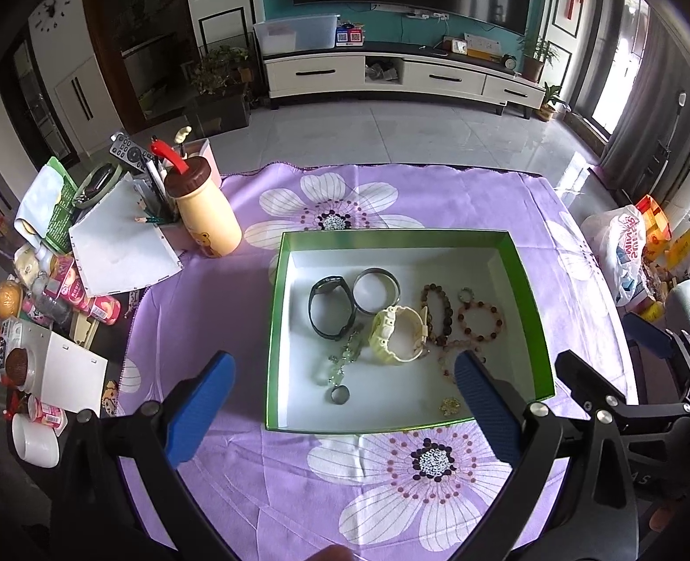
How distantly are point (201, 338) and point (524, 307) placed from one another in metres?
0.393

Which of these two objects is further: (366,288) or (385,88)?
(385,88)

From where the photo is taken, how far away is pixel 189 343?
300mm

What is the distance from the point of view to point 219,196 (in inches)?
12.30

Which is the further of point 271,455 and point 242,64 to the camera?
point 242,64

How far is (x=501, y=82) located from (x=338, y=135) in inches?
51.05

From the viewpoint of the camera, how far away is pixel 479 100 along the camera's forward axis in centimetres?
144.0

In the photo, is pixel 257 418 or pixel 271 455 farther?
pixel 257 418

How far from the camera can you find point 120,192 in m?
0.301

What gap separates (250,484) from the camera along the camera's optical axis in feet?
0.718

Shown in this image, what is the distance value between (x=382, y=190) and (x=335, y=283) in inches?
7.90

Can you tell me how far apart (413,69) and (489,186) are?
4.659 feet

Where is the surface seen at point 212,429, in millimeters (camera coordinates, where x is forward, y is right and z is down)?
(248, -151, 171)

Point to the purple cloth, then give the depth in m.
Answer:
(203, 313), 0.321 m

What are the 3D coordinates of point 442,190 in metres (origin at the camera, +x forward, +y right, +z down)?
(0.431, 0.170, -0.155)

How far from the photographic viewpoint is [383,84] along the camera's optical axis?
1387 mm

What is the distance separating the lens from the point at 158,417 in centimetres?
6.1

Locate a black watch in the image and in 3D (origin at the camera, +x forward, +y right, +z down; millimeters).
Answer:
[332, 313], at (321, -15, 39)

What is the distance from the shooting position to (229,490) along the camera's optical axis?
212 mm
